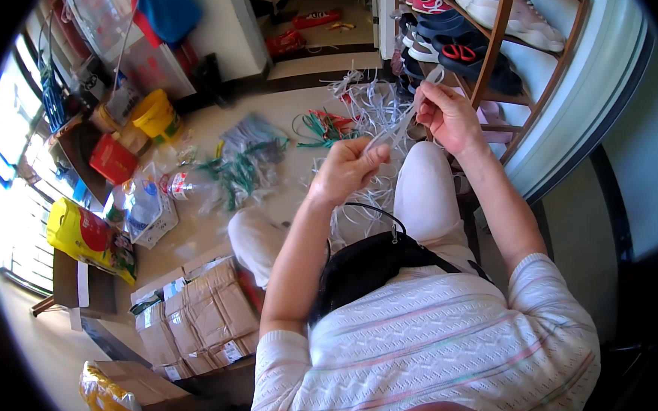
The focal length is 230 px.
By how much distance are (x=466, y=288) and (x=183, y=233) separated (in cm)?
127.8

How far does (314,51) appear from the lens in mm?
1474

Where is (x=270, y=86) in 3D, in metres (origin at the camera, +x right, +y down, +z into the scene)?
(-0.390, -0.770, 1.336)

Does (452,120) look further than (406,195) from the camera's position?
No

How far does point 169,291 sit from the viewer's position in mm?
738

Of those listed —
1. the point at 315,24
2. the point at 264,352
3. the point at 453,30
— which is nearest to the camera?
the point at 264,352

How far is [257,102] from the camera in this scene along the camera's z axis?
4.428 ft

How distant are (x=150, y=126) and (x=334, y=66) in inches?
49.70

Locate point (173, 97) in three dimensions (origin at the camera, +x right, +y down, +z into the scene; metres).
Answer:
(-1.089, -0.720, 1.198)

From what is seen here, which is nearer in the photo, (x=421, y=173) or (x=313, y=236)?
(x=313, y=236)

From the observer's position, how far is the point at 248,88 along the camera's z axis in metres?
1.375

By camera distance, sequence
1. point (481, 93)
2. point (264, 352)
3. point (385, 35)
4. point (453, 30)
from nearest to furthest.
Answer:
1. point (264, 352)
2. point (481, 93)
3. point (453, 30)
4. point (385, 35)

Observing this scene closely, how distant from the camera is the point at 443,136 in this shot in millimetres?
280

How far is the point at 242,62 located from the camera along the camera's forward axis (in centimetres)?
116.9

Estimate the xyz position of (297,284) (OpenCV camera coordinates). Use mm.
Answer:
(-45, 110, 308)

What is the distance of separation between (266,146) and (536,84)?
120.0cm

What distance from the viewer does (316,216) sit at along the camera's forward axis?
29.7 cm

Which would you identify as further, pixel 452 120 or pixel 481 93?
pixel 481 93

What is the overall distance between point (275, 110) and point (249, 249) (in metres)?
1.061

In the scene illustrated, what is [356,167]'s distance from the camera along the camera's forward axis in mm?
279

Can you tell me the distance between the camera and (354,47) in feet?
4.679

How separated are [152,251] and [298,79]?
1.397m

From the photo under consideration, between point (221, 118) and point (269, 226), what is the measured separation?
3.750 ft
